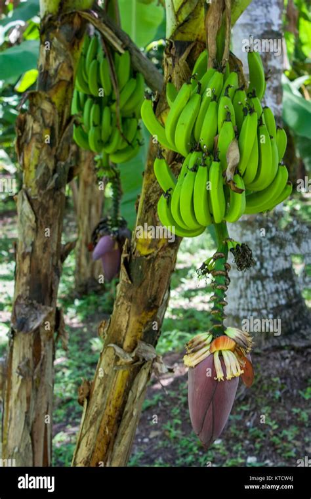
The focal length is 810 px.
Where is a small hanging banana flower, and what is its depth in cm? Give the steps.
Location: (215, 379)
Opposite edges: (203, 444), (228, 327)
Size in pixels = sqrt((228 - 203)^2 + (444 - 327)^2) = 120 px
True size ≈ 26.8 cm
Distance from the camera = focal length * true size / size in pixels = 810 * 26.8 / 120 = 180.9 cm
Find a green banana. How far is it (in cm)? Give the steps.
Location: (189, 192)
Opposite edges: (188, 228), (193, 152)
Size in pixels = sqrt((193 - 188)^2 + (228 - 152)^2) = 76 px
True size ≈ 17.5 cm
Distance from the camera = focal length * true size / size in pixels = 810 * 17.5 / 76 = 186.5 cm
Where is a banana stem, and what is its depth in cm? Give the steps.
Location: (219, 280)
Opposite edges: (215, 336), (223, 222)
Size in pixels = sqrt((223 - 215)^2 + (336 - 222)^2) = 114 px
True size ≈ 25.6 cm
Distance from the camera = focal length * true size / size in pixels = 810 * 25.6 / 114 = 181.9 cm
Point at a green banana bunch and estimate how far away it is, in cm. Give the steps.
Location: (210, 139)
Opposite edges: (212, 222), (226, 66)
Size in pixels = sqrt((226 - 212)^2 + (222 - 66)^2) = 157 px
True size ≈ 36.8 cm
Distance from the camera = focal length * true size / size in pixels = 810 * 36.8 / 157 = 189.9 cm
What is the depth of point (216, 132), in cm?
188.4
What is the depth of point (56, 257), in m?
2.84
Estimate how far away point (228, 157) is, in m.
1.80
